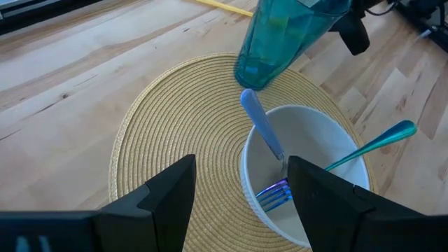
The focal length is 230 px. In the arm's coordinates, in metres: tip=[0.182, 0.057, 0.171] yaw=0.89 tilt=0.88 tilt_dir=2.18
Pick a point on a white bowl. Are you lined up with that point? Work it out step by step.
White bowl: pixel (318, 140)
Going straight down, the gripper lands at: (183, 215)
Gap right in the picture: about 0.175 m
Gap up in the picture: about 0.100 m
Picture right, in the arm's axes = (cos(yaw), sin(yaw)) = (cos(0.89), sin(0.89)) = (0.629, 0.777)
Picture up, in the arm's axes = (-sin(yaw), cos(yaw)) = (-0.777, 0.629)
Move = gap right * picture right + gap up * picture up = 0.175 * (0.629, 0.777) + 0.100 * (-0.777, 0.629) = (0.032, 0.199) m
Target = tip + move = (0.182, 0.057) + (0.032, 0.199) = (0.214, 0.256) m
Distance to move = sqrt(0.032^2 + 0.199^2) = 0.202 m
Lined up (within 0.02 m)? 0.202 >= 0.02, so no
